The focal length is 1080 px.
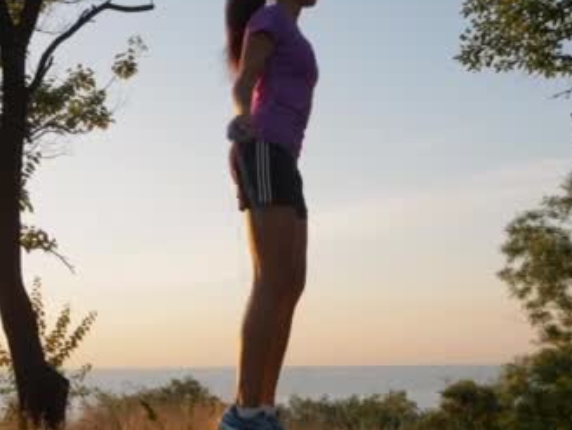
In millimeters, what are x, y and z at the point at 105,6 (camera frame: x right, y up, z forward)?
(-1915, 2210, 11371)

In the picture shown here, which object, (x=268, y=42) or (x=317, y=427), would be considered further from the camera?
(x=317, y=427)

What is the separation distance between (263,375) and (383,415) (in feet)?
138

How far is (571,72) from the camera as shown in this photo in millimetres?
17172

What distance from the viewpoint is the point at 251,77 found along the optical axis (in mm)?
4571

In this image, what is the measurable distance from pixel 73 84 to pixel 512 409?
23443 millimetres

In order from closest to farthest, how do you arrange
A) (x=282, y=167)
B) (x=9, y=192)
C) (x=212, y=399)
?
(x=282, y=167)
(x=212, y=399)
(x=9, y=192)

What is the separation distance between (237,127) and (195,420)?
2882mm

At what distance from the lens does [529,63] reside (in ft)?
56.0

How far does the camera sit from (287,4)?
16.0ft

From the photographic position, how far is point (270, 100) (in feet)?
15.2

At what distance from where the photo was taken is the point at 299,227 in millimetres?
4605

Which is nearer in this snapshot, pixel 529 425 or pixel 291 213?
pixel 291 213

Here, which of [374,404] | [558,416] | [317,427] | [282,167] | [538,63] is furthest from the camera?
[374,404]

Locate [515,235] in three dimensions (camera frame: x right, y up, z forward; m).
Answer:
(6.76, -0.61, 32.20)

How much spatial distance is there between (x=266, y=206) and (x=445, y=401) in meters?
33.3

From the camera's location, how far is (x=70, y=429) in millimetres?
7917

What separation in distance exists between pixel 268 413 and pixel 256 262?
2.08 feet

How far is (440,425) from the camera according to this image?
36330 millimetres

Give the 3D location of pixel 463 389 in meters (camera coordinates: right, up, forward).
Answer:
(5.94, -5.83, 36.71)

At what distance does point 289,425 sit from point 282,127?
2.93 m

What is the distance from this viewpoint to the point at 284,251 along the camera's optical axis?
14.8ft
